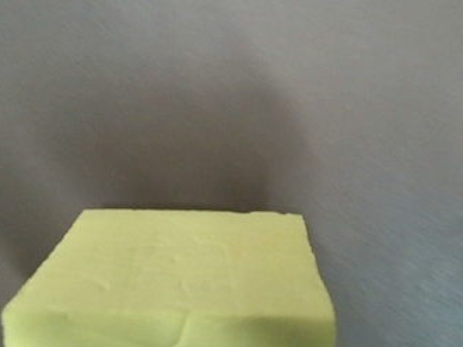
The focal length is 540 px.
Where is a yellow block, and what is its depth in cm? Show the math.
Location: (171, 333)
Opposite edges: (4, 340), (335, 340)
Size in the image = 335 - 4 = 331 px
Actual size ≈ 6.4 cm
Distance from the camera = focal length × actual size / size in the image = 540 × 6.4 / 331 = 10.4 cm
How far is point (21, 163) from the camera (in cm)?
17.7
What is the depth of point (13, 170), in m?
0.177
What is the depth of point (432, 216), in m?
0.176
